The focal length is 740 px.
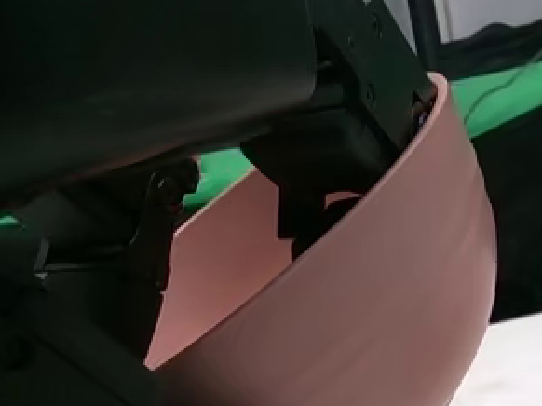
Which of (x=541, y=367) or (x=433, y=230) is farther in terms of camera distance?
(x=541, y=367)

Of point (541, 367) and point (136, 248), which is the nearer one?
point (136, 248)

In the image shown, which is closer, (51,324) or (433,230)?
(51,324)

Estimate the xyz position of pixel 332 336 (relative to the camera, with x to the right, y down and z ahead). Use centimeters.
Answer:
(1.0, 2.2, 12.0)

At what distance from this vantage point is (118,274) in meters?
0.133

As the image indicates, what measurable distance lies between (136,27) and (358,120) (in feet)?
0.184

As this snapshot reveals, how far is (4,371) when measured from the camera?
88 mm

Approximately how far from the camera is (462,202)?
13.7 centimetres

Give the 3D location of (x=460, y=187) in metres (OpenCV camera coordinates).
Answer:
(0.035, -0.003, 0.136)

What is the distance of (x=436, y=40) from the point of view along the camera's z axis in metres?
0.816

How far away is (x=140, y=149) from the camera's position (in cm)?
7.8

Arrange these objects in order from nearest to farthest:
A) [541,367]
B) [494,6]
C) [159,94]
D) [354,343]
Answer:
[159,94] < [354,343] < [541,367] < [494,6]

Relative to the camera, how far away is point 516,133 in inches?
30.90

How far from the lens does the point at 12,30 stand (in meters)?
0.065

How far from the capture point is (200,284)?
0.720 ft

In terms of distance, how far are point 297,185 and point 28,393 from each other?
60 mm

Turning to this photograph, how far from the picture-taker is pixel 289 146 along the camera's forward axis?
0.409ft

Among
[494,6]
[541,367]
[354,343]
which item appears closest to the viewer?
[354,343]

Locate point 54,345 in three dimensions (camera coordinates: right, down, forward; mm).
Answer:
(-27, 18, 92)

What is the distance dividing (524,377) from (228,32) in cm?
37.1

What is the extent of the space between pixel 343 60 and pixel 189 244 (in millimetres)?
115

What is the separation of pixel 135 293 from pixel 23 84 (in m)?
0.074
